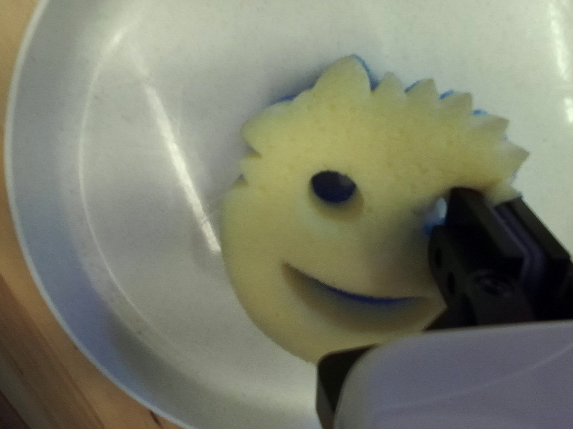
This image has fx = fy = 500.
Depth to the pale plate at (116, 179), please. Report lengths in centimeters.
Roughly 19.2 cm.
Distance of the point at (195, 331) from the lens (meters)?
It's about 0.218 m away.
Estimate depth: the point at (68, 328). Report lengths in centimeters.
Depth: 19.0 cm.
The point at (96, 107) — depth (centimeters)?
Its depth is about 18.2 cm.
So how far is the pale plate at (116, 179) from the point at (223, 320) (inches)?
About 3.0 in apart.
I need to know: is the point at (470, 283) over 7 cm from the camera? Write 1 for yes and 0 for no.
1
